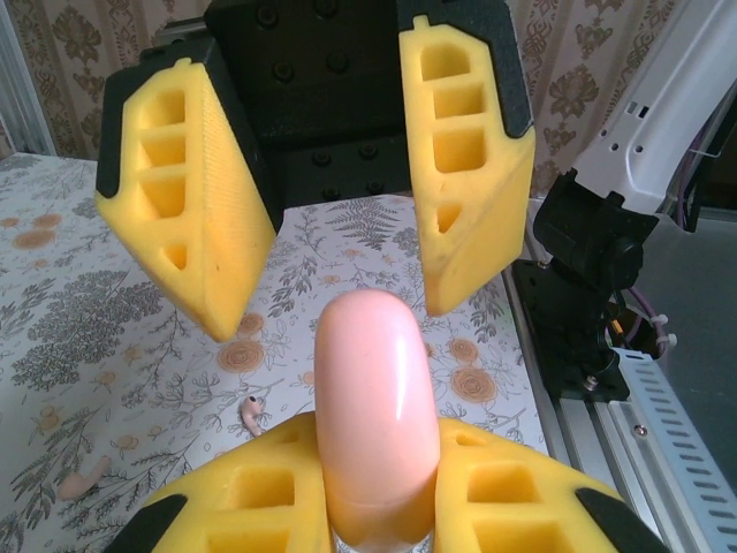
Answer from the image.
measured depth of the spot at pixel column 549, row 145: 66.6 cm
the spot at pixel column 226, row 82 depth value: 12.1 cm
camera range to the spot at pixel column 341, row 164: 15.1 cm
depth at the spot at pixel column 310, row 307: 44.9 cm
how much farther the spot at pixel column 86, row 121 is than the spot at pixel column 357, row 401: 63.6 cm
